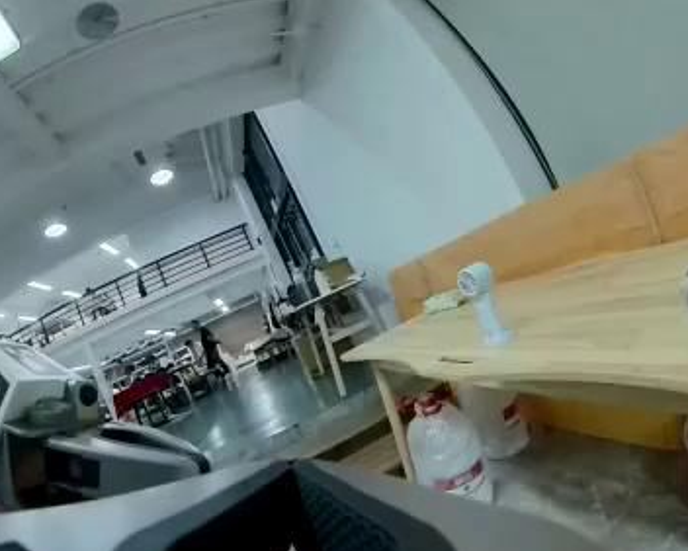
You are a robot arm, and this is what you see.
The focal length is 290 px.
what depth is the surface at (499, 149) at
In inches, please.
45.5 in.

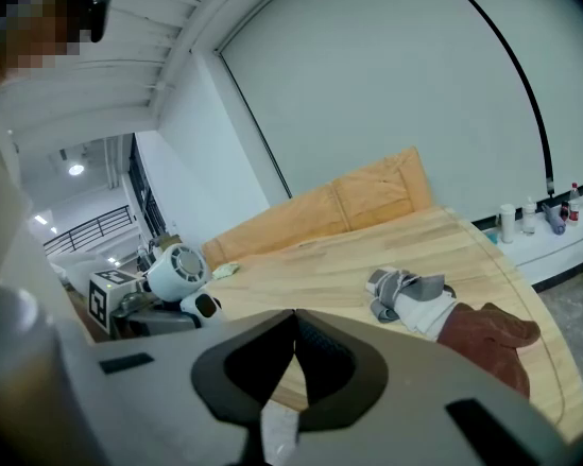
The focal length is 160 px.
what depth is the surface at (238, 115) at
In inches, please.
39.5 in.

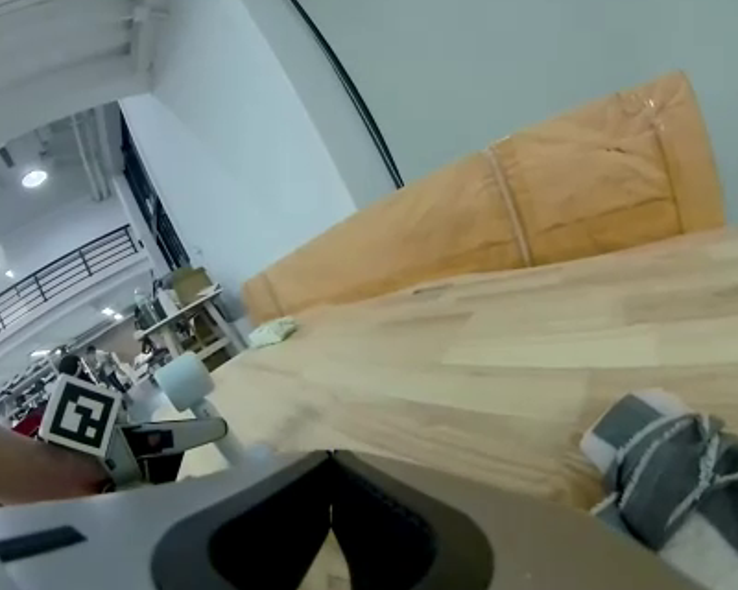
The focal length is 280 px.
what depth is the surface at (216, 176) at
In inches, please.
54.7 in.

